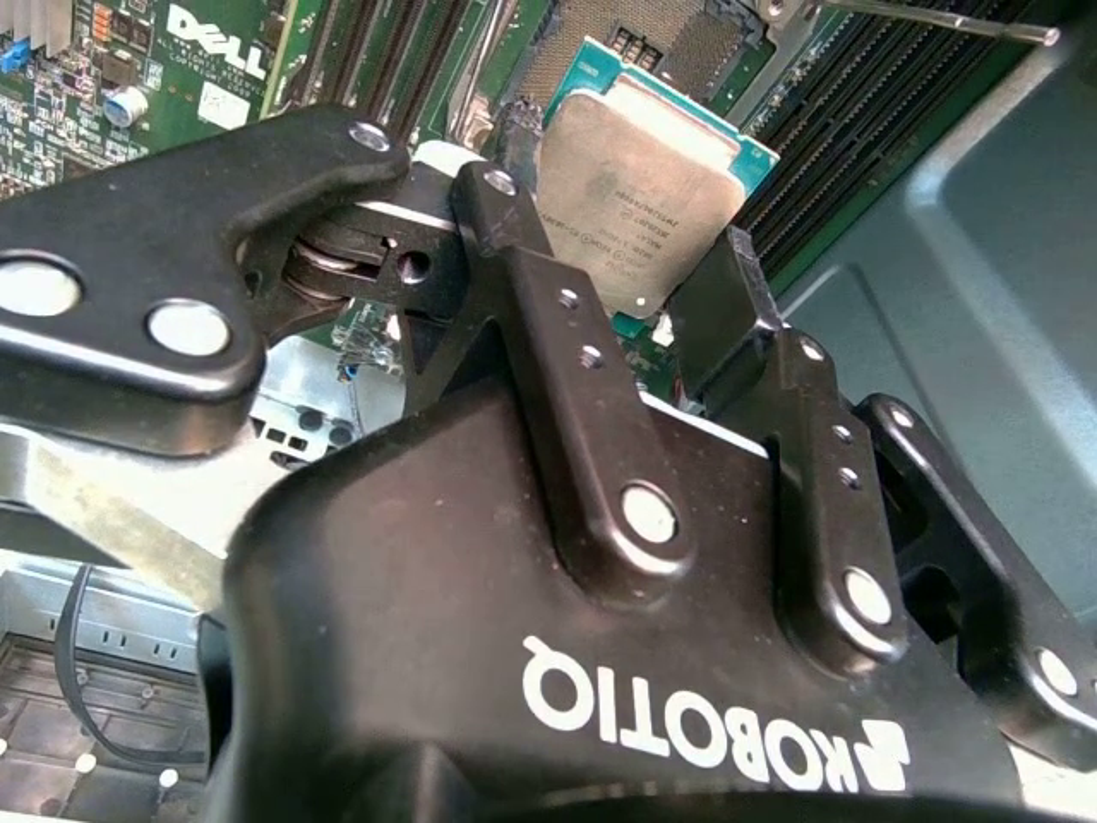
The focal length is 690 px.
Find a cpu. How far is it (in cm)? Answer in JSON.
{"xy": [643, 174], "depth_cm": 12.6}
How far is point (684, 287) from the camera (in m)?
0.14
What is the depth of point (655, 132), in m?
0.12
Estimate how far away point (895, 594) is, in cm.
7.1
